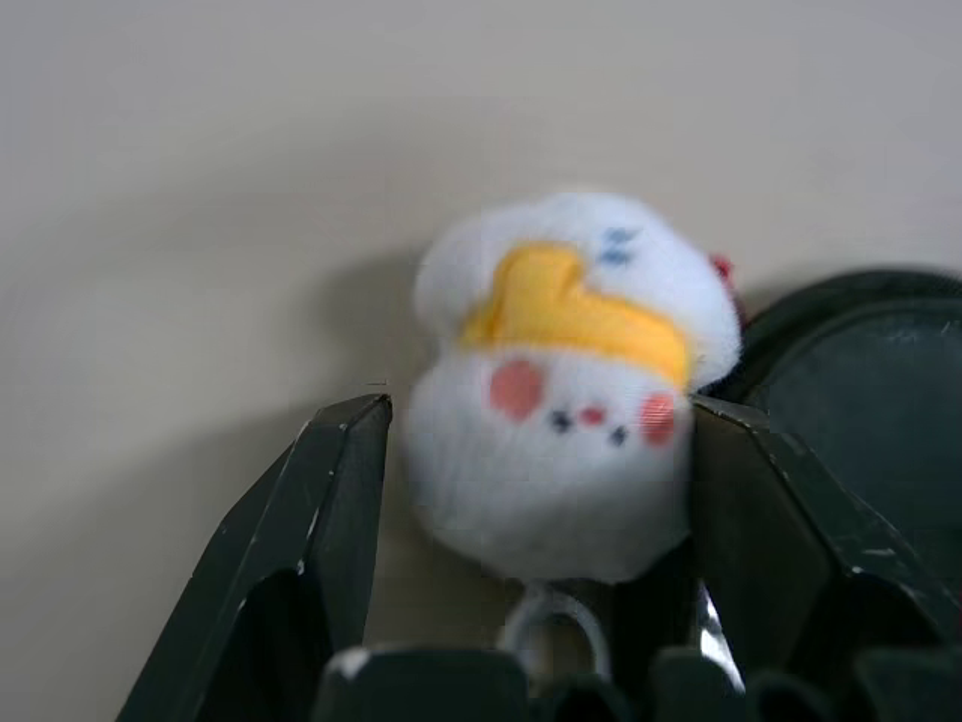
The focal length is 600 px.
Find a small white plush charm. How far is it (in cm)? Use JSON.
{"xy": [562, 438], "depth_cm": 8.5}
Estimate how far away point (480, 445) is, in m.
0.09
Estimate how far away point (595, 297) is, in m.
0.09
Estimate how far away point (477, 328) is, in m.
0.10
